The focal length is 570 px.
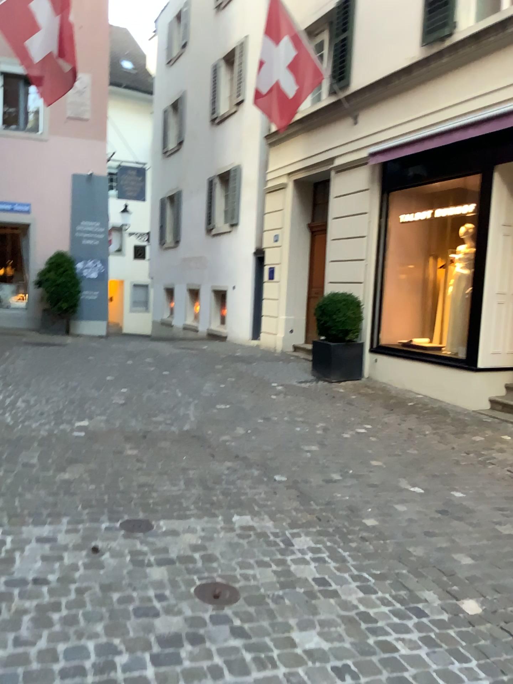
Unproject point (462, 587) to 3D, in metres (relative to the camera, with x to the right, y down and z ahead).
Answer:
(1.05, 1.29, 2.89)

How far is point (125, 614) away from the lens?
229 centimetres

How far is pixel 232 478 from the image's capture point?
414cm

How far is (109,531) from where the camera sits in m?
3.03

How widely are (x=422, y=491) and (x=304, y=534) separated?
141 centimetres

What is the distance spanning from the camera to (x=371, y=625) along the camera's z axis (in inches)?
95.9

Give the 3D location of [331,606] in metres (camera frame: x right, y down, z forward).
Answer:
(0.34, 1.22, 2.55)

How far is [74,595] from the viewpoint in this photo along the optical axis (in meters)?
2.38

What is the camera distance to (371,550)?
3186 millimetres

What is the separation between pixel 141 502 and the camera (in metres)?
3.48

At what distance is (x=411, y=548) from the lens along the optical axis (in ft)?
10.8

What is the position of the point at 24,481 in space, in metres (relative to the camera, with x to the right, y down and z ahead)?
(-1.46, 0.93, 3.59)

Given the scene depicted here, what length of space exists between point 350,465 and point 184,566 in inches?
91.2

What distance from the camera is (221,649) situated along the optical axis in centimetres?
215
